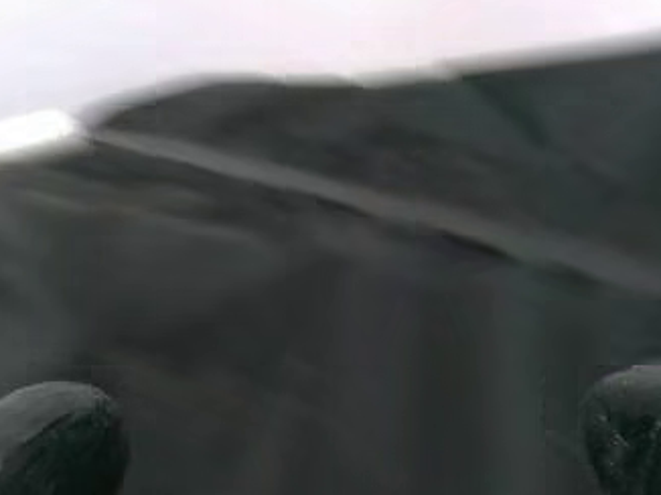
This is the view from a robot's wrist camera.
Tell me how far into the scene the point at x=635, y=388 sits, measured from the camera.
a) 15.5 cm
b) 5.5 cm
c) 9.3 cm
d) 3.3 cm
c
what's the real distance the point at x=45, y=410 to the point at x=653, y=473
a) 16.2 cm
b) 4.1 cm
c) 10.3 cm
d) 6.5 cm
d
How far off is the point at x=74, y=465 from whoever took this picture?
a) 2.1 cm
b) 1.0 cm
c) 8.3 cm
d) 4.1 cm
c
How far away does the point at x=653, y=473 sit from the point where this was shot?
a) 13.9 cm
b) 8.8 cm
b
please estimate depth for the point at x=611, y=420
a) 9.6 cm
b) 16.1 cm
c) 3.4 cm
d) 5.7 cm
a
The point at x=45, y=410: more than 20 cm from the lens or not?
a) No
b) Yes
a
